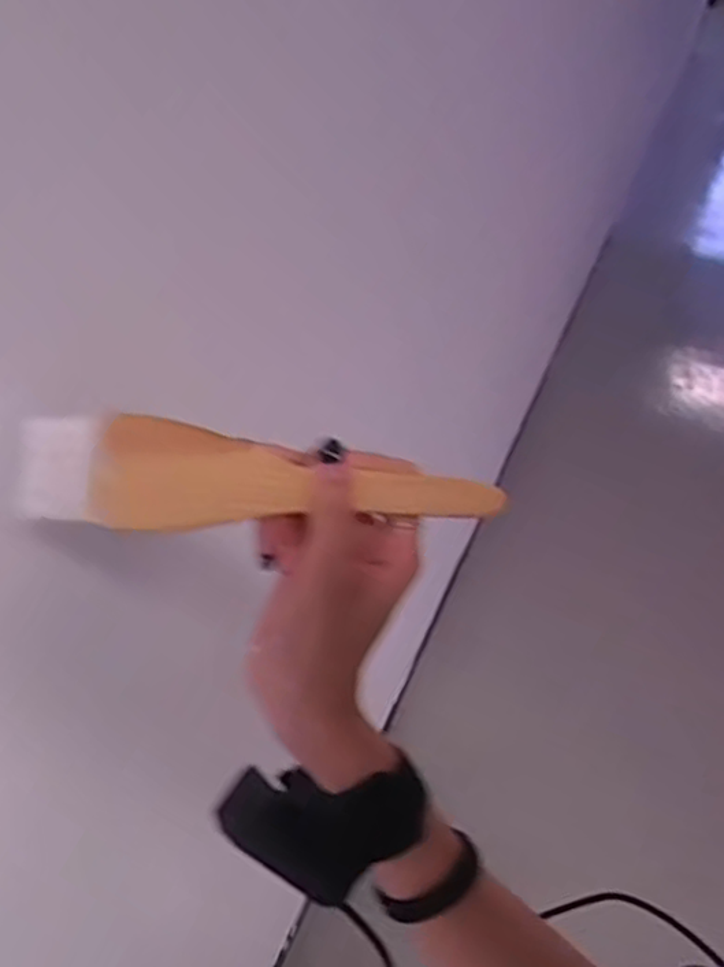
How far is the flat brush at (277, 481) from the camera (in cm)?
33.6
